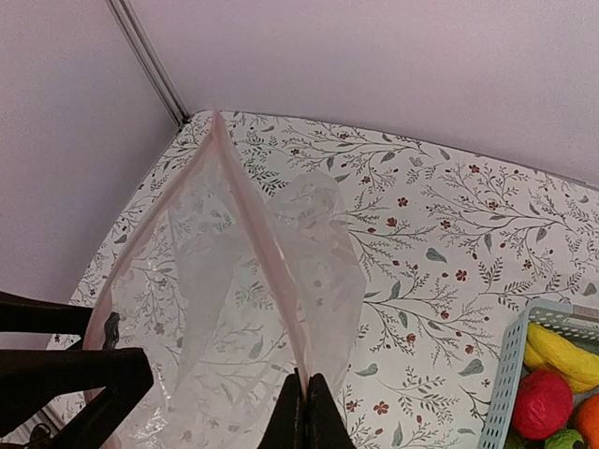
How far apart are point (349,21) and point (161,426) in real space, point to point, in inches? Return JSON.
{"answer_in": 25.0}
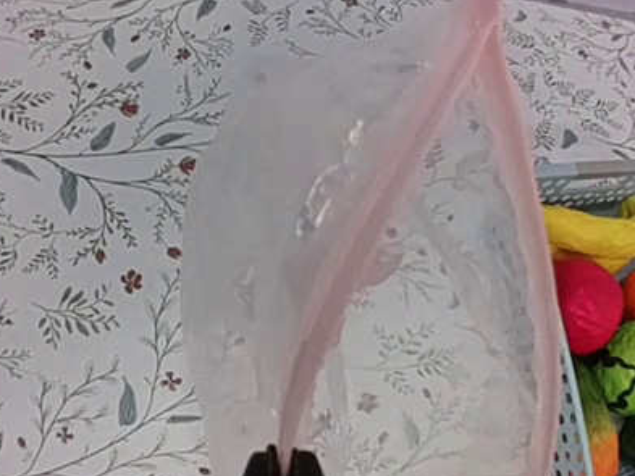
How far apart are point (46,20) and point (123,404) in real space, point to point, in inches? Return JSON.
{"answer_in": 14.0}
